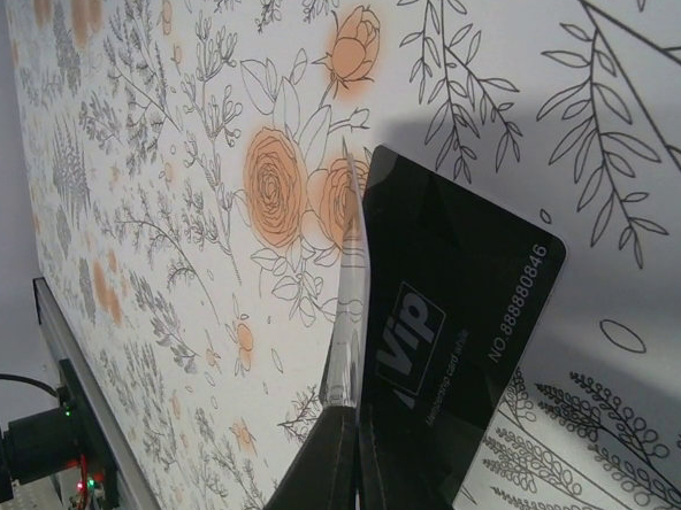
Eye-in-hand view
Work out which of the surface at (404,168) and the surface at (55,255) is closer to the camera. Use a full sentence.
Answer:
Of the surface at (404,168) and the surface at (55,255), the camera is closer to the surface at (404,168).
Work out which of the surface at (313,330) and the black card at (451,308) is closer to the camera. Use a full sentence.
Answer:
Of the surface at (313,330) and the black card at (451,308), the camera is closer to the black card at (451,308).
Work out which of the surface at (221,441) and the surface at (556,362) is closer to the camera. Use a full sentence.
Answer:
Of the surface at (221,441) and the surface at (556,362), the camera is closer to the surface at (556,362).
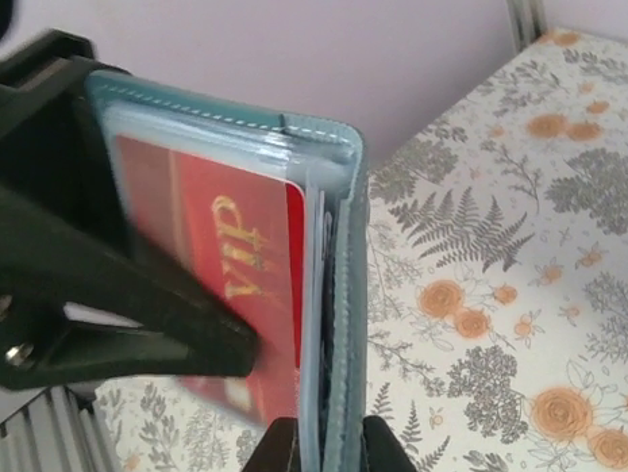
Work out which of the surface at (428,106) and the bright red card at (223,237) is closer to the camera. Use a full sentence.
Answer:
Of the surface at (428,106) and the bright red card at (223,237), the camera is closer to the bright red card at (223,237).
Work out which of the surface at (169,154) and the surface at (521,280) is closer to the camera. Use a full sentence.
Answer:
Of the surface at (169,154) and the surface at (521,280), the camera is closer to the surface at (169,154).
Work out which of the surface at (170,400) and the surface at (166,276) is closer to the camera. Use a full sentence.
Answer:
Of the surface at (170,400) and the surface at (166,276), the camera is closer to the surface at (166,276).
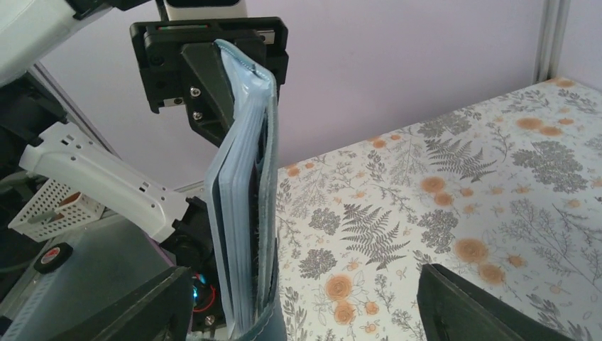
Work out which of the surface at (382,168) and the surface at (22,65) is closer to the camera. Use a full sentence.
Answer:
Of the surface at (382,168) and the surface at (22,65), the camera is closer to the surface at (22,65).
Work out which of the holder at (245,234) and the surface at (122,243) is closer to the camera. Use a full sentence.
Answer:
Of the holder at (245,234) and the surface at (122,243), the camera is closer to the holder at (245,234).
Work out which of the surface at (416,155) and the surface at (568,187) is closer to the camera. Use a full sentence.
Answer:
Of the surface at (416,155) and the surface at (568,187), the camera is closer to the surface at (568,187).
